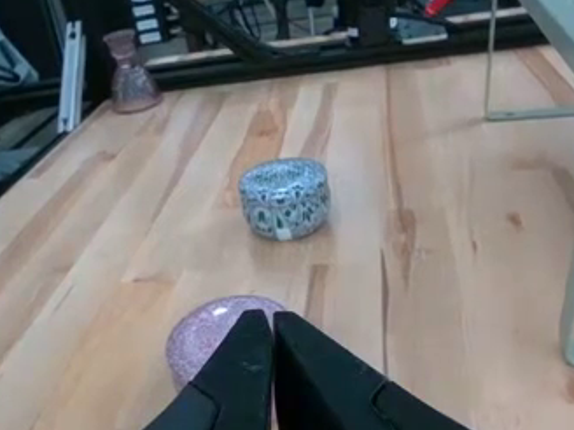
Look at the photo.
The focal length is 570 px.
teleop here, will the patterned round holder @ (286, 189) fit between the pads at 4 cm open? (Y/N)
N

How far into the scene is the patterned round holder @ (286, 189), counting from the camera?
373 mm

